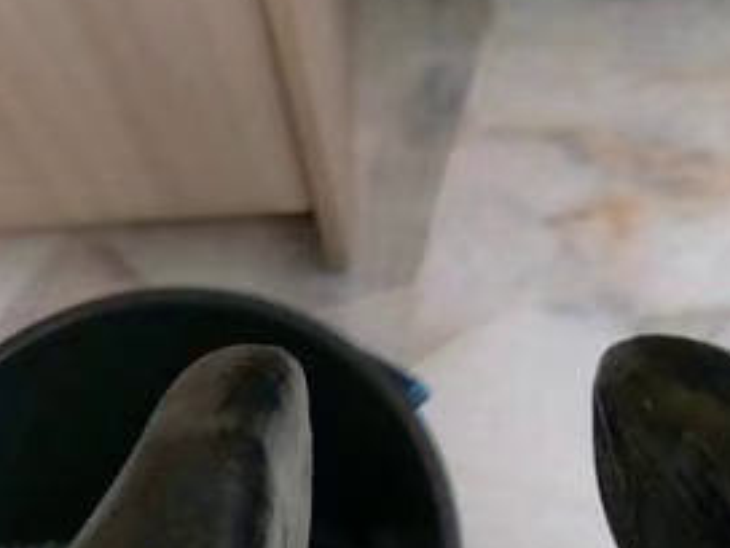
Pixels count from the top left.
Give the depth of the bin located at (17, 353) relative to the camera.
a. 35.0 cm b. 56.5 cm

b.

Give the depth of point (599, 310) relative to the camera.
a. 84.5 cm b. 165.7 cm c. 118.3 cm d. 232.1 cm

a.

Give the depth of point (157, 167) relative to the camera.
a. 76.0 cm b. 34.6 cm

a.

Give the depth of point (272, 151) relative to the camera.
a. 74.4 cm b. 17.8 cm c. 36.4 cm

a.

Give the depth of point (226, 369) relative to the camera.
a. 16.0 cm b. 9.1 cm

b.

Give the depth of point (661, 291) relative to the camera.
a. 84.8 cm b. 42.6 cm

a.

